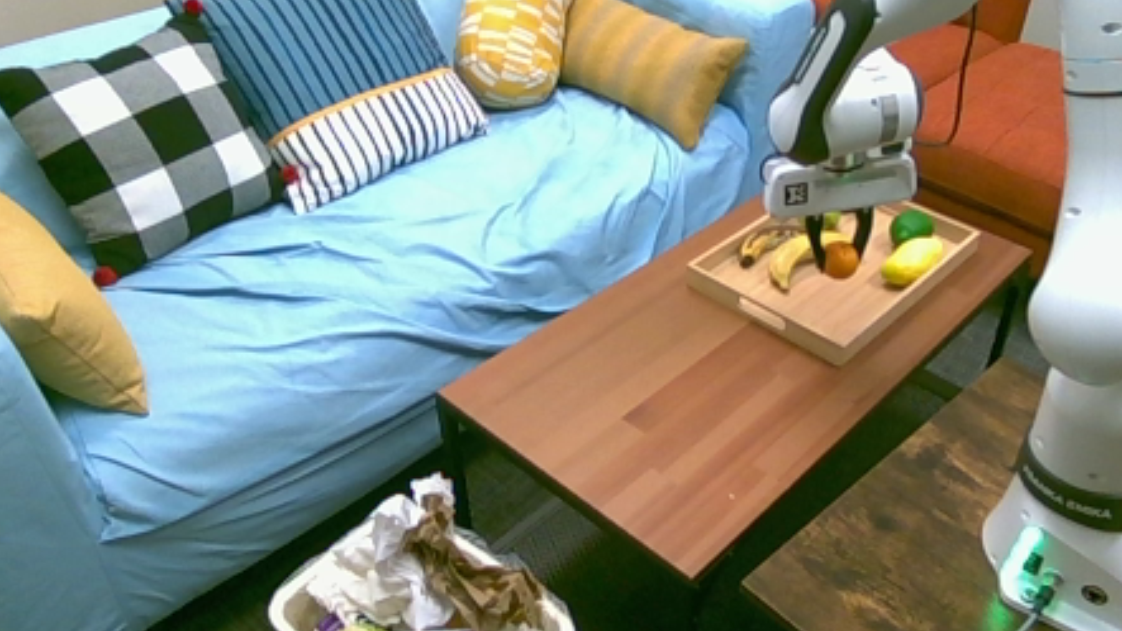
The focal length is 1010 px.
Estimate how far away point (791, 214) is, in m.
1.322
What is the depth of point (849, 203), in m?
1.324
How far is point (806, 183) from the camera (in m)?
1.304
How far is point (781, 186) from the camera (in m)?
1.299
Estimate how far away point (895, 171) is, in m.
1.309
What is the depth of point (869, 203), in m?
1.328
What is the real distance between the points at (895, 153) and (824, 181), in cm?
9.5
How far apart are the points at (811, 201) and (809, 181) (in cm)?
2.9
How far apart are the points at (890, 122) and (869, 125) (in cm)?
2.7
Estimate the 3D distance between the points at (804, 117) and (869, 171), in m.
0.234
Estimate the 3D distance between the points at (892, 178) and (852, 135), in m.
0.207
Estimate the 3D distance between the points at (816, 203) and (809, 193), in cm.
1.9
